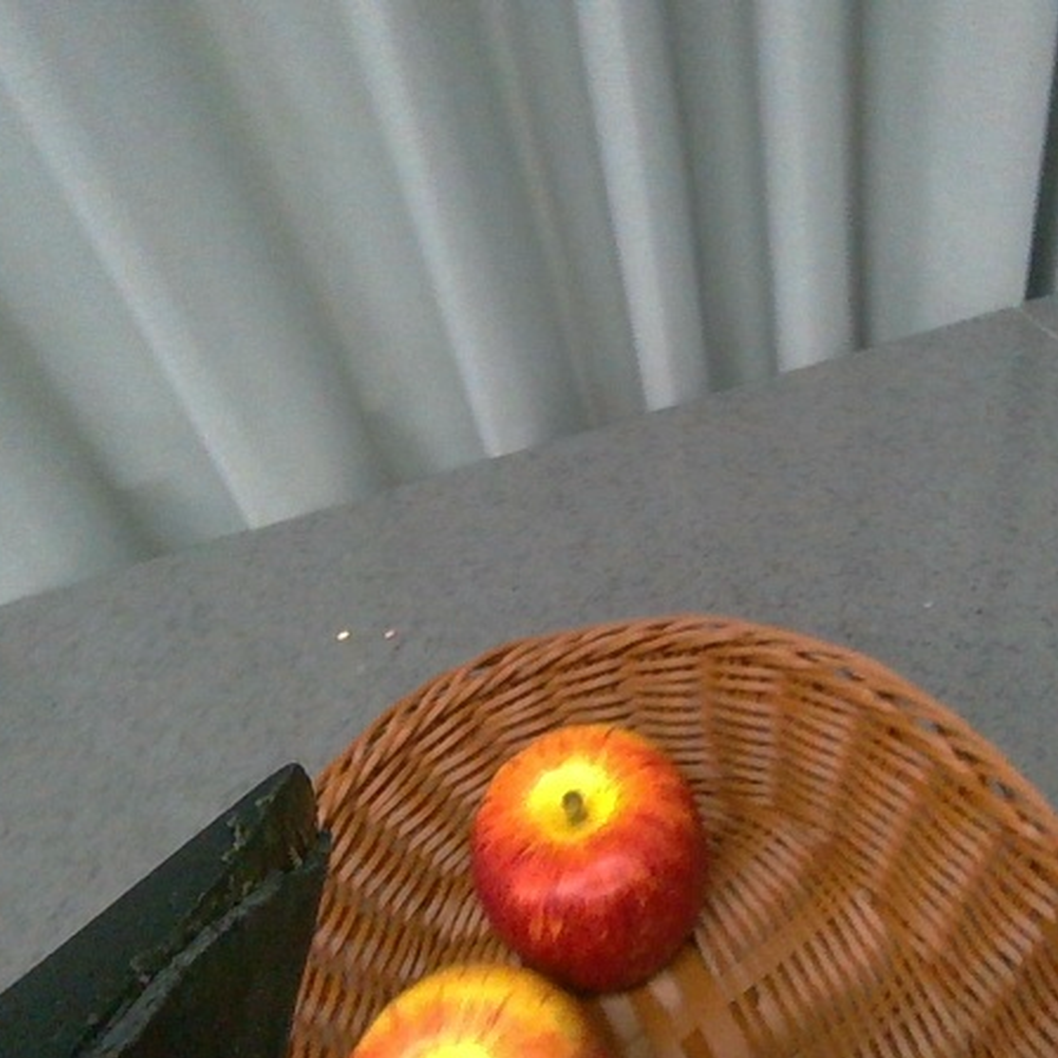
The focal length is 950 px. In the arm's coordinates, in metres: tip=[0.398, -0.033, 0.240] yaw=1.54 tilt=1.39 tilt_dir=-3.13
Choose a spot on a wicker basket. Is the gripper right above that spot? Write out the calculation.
Wicker basket: at (903, 962)
Spot straight below the gripper: below the image
Error right in the image ~ 0.046 m
Error up in the image ~ 0.079 m
Image right, in the arm's axes = (cos(yaw), sin(yaw)) = (cos(1.54), sin(1.54)) = (0.031, 1.000)
Image up, in the arm's axes = (-sin(yaw), cos(yaw)) = (-1.000, 0.031)
Move = error right * image right + error up * image up = 0.046 * (0.031, 1.000) + 0.079 * (-1.000, 0.031) = (-0.078, 0.048) m
Target = tip + move = (0.398, -0.033) + (-0.078, 0.048) = (0.320, 0.015) m
Distance to move = sqrt((-0.078)**2 + 0.048**2) = 0.092 m
Lined up (within 0.02 m)? 0.092 >= 0.02, so no
